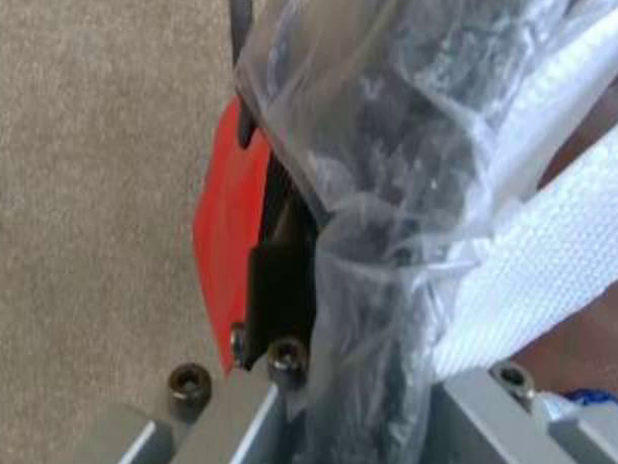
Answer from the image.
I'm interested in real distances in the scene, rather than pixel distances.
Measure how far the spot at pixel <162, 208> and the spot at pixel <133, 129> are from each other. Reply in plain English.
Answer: Approximately 0.057 meters.
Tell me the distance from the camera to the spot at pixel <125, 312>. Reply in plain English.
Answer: 0.394 meters.
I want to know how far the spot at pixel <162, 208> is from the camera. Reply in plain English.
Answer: Its depth is about 0.415 meters.
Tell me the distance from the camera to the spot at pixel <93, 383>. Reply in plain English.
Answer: 0.379 meters from the camera.
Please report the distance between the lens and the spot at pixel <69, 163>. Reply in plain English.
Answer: Its depth is about 0.392 meters.
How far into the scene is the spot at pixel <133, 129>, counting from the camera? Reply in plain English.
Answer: Estimated at 0.414 meters.
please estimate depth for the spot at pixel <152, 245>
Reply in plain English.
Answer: 0.408 meters.
